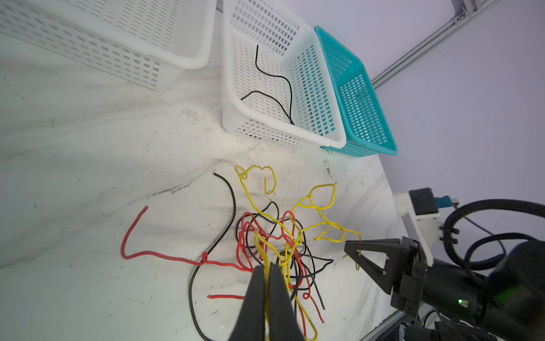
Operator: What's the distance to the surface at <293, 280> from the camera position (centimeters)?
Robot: 32.1 centimeters
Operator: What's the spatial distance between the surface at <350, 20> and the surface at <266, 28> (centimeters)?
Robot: 29.0 centimeters
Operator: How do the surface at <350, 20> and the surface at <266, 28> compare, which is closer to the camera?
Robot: The surface at <266, 28>
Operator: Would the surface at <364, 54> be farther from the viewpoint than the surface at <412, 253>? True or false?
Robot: True
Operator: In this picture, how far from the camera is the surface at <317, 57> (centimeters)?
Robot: 47.7 centimeters
